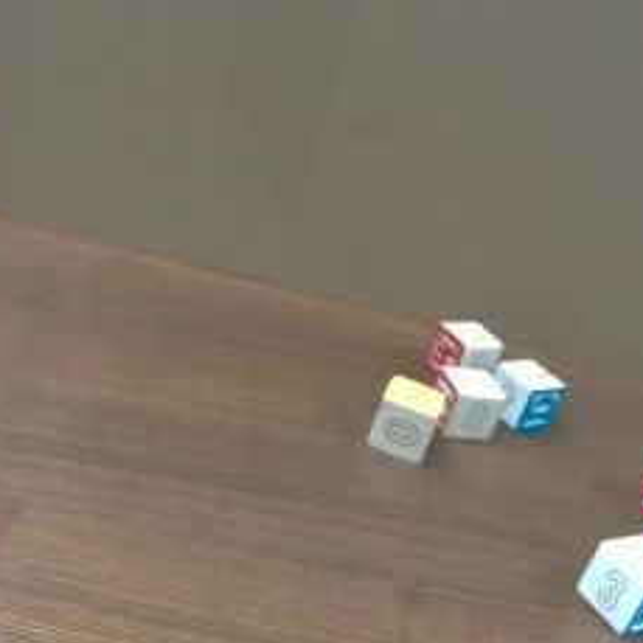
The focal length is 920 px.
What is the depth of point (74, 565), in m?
0.352
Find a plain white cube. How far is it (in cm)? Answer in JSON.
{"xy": [633, 585], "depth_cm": 39.0}
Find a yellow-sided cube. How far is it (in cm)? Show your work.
Location: (414, 402)
Edges: (394, 452), (421, 384)
Size in the image = sqrt((421 - 394)**2 + (452 - 384)**2) = 73 px
Actual size ~ 3.8 cm
Depth = focal length * actual size / size in the image = 920 * 3.8 / 73 = 47.9 cm
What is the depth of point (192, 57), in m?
0.555
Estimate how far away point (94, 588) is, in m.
0.344
